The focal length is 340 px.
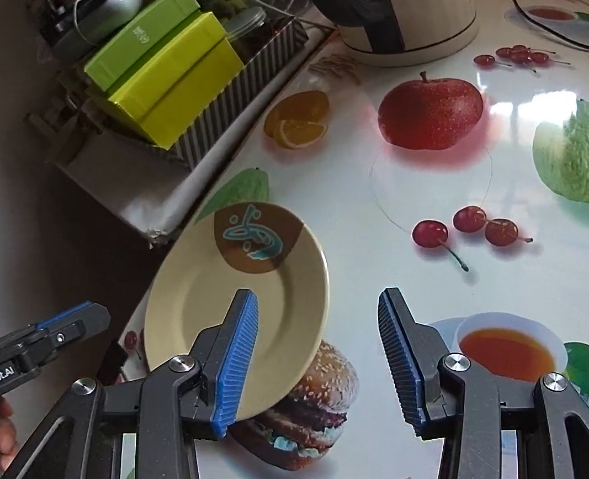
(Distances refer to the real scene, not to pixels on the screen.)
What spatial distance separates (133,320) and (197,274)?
9.0 cm

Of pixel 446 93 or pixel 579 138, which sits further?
pixel 446 93

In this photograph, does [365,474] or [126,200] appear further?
[126,200]

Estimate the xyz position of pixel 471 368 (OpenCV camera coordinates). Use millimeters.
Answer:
(44, 33, 73)

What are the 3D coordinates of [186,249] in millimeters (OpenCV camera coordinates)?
(-83, 9, 252)

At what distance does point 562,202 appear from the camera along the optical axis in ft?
0.491

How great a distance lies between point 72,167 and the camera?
0.605 metres

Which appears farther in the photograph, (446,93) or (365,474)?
(446,93)

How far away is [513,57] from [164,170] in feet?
1.237

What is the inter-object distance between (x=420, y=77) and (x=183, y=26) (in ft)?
0.868

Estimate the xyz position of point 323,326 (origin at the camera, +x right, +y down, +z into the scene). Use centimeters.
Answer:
(1.4, 4.5, 17.0)

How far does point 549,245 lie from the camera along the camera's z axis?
0.145m

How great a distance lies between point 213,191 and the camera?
0.298 m

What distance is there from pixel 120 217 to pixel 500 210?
1.320ft

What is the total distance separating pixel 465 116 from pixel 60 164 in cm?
79.1

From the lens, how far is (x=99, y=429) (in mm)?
62

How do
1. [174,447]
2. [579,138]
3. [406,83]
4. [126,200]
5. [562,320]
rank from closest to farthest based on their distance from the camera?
[174,447]
[562,320]
[579,138]
[406,83]
[126,200]

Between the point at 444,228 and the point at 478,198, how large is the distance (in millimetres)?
29

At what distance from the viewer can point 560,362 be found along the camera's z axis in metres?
0.118

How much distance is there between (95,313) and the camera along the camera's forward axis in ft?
0.632

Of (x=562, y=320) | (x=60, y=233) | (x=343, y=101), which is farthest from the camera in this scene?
(x=60, y=233)

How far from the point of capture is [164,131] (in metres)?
0.342

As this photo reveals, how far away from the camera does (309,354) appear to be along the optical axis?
16.6 cm
